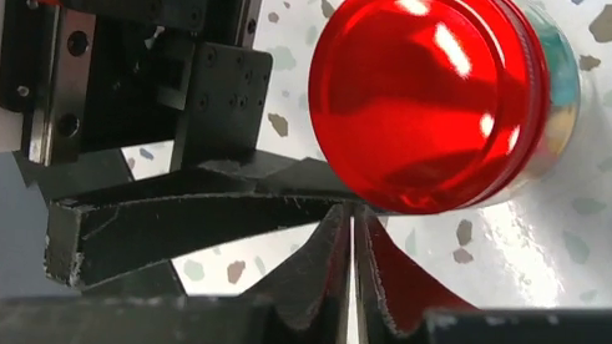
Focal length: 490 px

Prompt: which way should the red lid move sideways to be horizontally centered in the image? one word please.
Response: Left

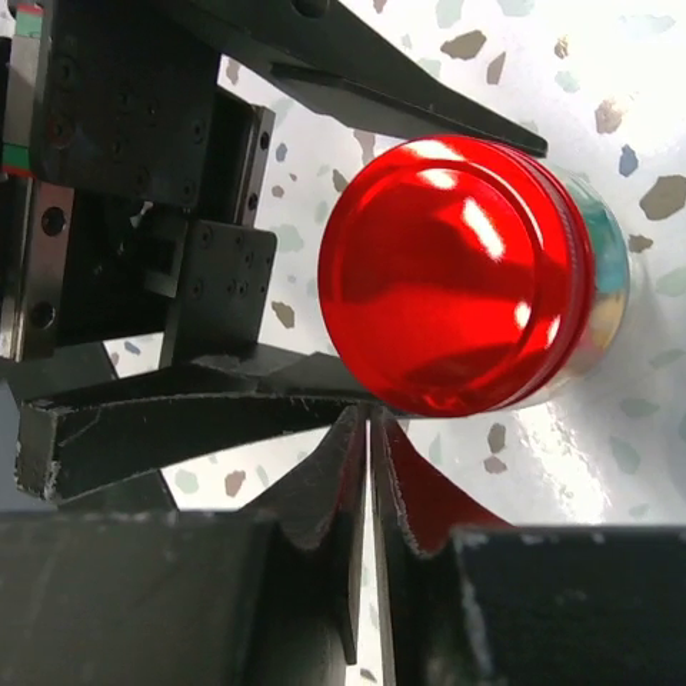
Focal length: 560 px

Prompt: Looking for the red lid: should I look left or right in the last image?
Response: Right

